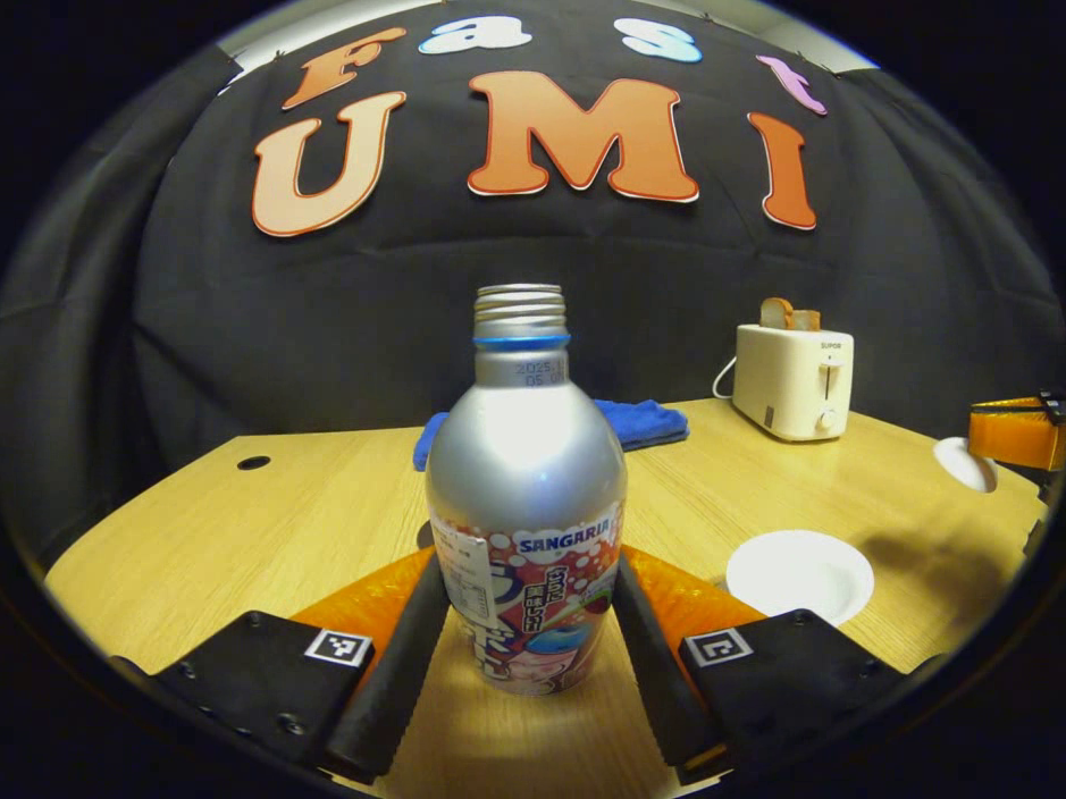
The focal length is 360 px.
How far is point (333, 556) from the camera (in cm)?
22.4
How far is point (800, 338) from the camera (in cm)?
33.9
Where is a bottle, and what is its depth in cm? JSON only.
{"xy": [525, 462], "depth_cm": 8.9}
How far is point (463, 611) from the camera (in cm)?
10.6
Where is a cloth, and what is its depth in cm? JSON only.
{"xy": [651, 426], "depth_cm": 40.8}
